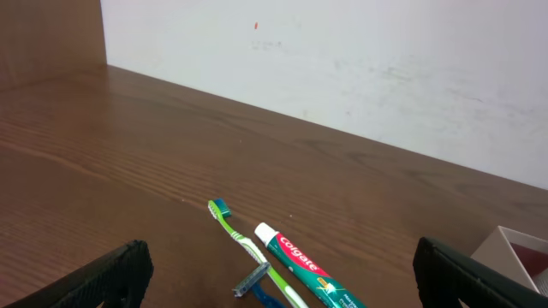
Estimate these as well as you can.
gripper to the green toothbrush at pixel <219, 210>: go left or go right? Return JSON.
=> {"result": "left"}
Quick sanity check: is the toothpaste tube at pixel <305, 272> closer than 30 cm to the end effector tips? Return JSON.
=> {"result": true}
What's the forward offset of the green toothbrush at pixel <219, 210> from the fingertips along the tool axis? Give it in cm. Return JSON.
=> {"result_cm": 19.4}
